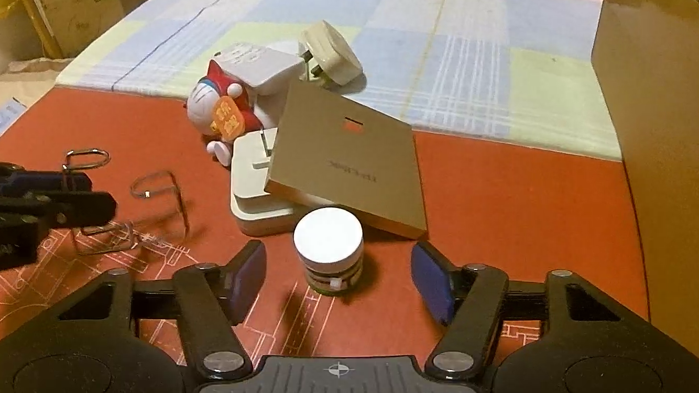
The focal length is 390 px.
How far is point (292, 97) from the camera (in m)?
0.23
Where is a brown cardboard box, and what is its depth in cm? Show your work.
Pixel: (337, 153)
Endpoints: (276, 134), (420, 179)
Span in pixels = sqrt((420 - 276)**2 + (179 - 134)**2) = 151 px
True span ~ 8.6 cm
Distance from the camera = focal length * true span / span in pixels = 390 * 8.6 / 151 = 22.2 cm
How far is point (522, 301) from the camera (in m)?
0.09
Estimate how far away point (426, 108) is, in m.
0.28
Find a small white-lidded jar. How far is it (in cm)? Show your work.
Pixel: (328, 236)
Endpoints: (319, 208), (346, 290)
Span in pixels = sqrt((346 - 319)**2 + (290 - 208)**2) = 86 px
True span ~ 4.1 cm
Distance from the camera = focal length * true span / span in pixels = 390 * 4.1 / 86 = 18.6 cm
